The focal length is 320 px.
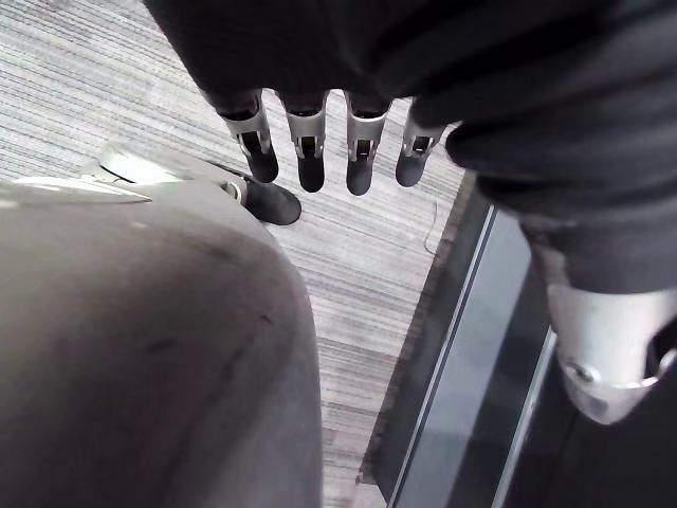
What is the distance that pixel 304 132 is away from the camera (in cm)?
13.3

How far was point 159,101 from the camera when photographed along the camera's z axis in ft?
1.644

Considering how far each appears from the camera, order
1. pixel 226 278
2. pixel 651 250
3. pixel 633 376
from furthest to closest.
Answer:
pixel 226 278 → pixel 633 376 → pixel 651 250

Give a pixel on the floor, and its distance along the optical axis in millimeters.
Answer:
(349, 266), 606 millimeters

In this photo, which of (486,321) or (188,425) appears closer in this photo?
(188,425)

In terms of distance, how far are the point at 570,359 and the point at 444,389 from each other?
48.4 cm

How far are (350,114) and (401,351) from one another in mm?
585

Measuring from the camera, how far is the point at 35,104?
0.459 meters

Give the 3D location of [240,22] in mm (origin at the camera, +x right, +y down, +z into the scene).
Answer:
(-21, -48, 65)

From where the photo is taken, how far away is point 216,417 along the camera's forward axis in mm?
72

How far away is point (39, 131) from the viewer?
46.4 centimetres

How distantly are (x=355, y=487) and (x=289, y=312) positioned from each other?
674 millimetres

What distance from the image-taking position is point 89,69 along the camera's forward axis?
0.473 metres

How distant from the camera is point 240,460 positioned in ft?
0.233

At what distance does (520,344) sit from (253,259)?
564 mm

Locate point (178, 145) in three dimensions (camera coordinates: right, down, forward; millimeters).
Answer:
(-269, -188, 514)

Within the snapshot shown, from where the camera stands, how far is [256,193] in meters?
0.512

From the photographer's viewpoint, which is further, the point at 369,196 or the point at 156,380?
the point at 369,196
